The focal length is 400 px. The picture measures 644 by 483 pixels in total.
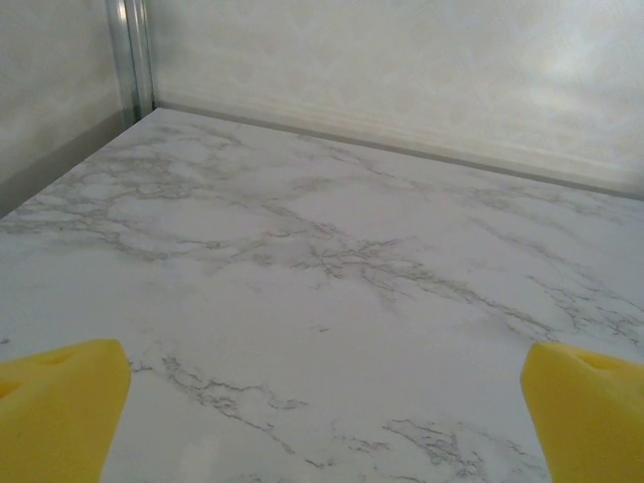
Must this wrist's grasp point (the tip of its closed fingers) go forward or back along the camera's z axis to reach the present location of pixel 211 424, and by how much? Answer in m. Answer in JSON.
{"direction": "forward", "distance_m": 0.094}

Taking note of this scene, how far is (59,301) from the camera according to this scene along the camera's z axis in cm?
23.3

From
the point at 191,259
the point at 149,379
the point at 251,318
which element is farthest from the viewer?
the point at 191,259

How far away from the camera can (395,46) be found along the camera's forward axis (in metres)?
0.41

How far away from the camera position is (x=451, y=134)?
458 millimetres

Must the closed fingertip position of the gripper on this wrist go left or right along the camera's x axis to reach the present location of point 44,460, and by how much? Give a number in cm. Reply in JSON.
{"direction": "left", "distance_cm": 5.0}

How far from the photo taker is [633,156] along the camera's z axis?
0.44 meters

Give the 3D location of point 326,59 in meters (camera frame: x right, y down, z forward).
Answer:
(0.006, -0.199, 0.434)

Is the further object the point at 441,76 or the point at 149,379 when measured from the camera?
the point at 441,76

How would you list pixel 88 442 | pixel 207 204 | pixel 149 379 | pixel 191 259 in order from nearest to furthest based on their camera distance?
pixel 88 442
pixel 149 379
pixel 191 259
pixel 207 204

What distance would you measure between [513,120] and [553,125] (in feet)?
0.14

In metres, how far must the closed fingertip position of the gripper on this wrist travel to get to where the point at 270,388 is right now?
0.13

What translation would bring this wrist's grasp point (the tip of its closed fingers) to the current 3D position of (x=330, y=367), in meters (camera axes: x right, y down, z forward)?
(0.005, 0.043, 0.128)

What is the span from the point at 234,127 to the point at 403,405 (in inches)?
14.13

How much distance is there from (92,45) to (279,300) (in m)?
0.34

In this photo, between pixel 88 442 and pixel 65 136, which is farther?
pixel 65 136

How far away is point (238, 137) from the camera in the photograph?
43.6cm

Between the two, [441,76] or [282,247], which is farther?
[441,76]

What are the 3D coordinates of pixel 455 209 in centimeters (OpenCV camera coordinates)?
(12.9, -2.9, 37.8)

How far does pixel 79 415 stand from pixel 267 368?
0.14 m

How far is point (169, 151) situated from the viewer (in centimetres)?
39.2

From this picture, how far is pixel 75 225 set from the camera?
28.7 centimetres

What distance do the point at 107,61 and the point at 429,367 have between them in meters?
0.45

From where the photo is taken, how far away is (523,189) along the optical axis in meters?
0.43

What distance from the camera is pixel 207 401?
19.8cm

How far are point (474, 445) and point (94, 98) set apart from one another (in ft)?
1.52

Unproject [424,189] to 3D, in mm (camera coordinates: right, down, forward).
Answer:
(105, -51, 400)
